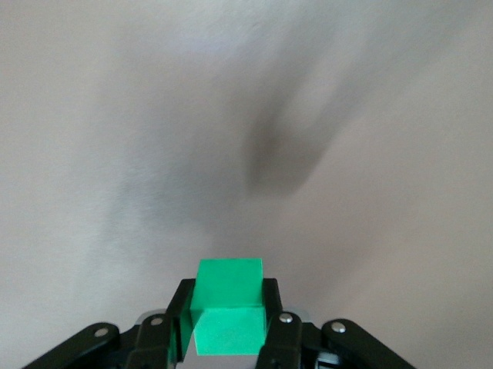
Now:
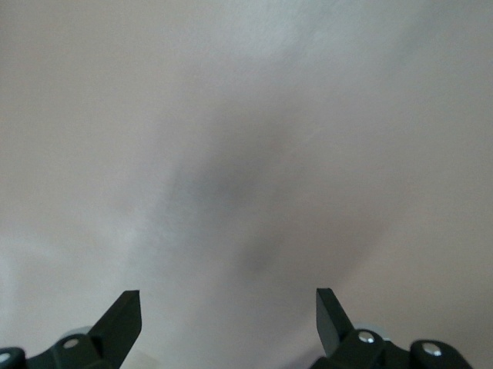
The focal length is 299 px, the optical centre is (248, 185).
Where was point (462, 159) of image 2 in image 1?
[469, 77]
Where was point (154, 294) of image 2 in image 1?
[42, 301]
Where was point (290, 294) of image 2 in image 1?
hidden
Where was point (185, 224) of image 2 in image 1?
[61, 202]
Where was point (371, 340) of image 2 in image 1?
on the gripper
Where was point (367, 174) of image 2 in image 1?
[327, 108]
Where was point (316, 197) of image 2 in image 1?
[253, 148]
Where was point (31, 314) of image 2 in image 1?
out of view
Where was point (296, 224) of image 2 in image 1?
[228, 192]
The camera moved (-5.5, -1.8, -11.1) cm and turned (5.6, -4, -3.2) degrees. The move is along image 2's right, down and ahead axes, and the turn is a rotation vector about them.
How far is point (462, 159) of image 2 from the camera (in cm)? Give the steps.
Same point in image 1: (469, 77)
Lens distortion: small
Corrected for the turn = (469, 77) rotated by (-5.6, 4, 3.2) degrees = (501, 117)
Parallax in y = 117 - 159 = -42 px
Pixels from centre = 117 - 185 = -68 px
Depth = (focal length × move down - pixels from centre × move ahead) / parallax = (299 × (-1.8) - (-68) × (-11.1)) / (-42) = (-538.2 - 754.8) / (-42) = -1293 / (-42) = 30.8 cm
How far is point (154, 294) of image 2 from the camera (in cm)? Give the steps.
Same point in image 1: (42, 301)
Lens distortion: small
Corrected for the turn = (42, 301) rotated by (-5.6, 4, 3.2) degrees = (57, 318)
Parallax in x = 57 - 154 = -97 px
Pixels from centre = 57 - 248 = -191 px
Depth = (focal length × move right - pixels from centre × move ahead) / parallax = (299 × (-5.5) - (-191) × (-11.1)) / (-97) = (-1644.5 - 2120.1) / (-97) = -3764.6 / (-97) = 38.8 cm
